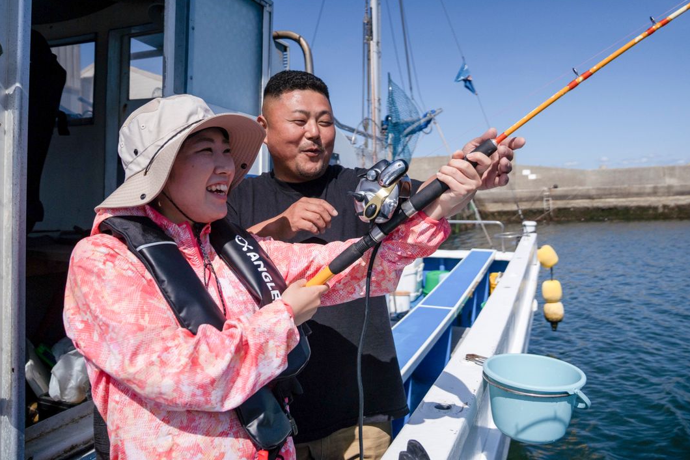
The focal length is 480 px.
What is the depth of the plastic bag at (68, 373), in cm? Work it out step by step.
Opposite edges: (73, 349), (72, 403)
Actual span ≈ 32.9 cm
Span in the image = √((73 − 72)² + (403 − 349)²) = 54 px
Distance = focal length × actual span / span in the image = 480 × 32.9 / 54 = 292.4 cm
